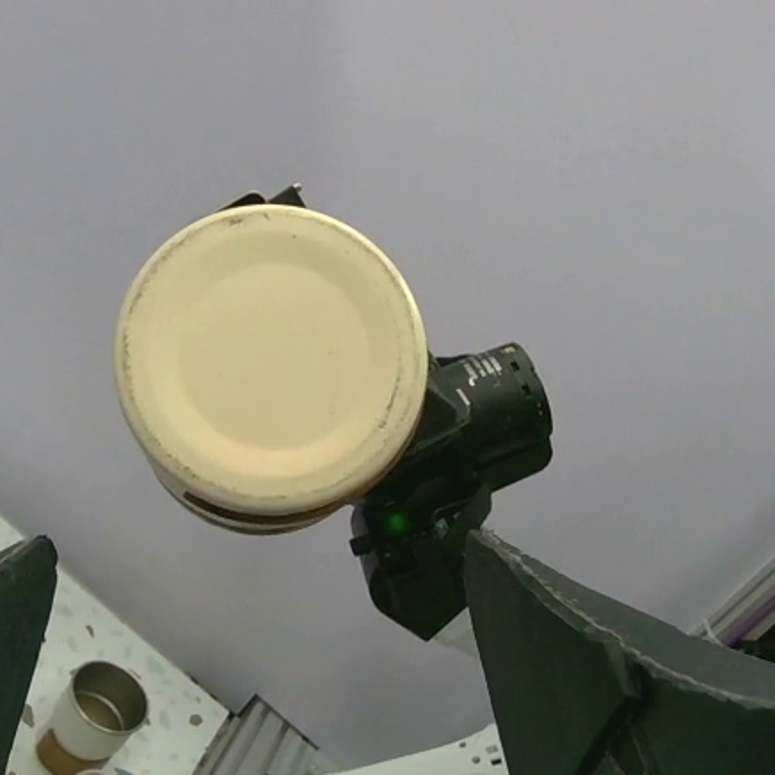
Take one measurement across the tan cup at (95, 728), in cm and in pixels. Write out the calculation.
Actual span ~ 6.8 cm
Edge pixels: (62, 696), (117, 749)
Span in the image = sqrt((117 - 62)**2 + (749 - 696)**2) = 76 px
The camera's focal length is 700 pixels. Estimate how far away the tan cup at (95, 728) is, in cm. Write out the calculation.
Depth = focal length * actual span / span in the image = 700 * 6.8 / 76 = 62.6 cm
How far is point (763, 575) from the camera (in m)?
0.649
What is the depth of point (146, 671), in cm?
78.2
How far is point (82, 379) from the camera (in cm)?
84.0
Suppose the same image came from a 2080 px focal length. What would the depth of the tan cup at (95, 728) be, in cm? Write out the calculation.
Depth = focal length * actual span / span in the image = 2080 * 6.8 / 76 = 186.1 cm
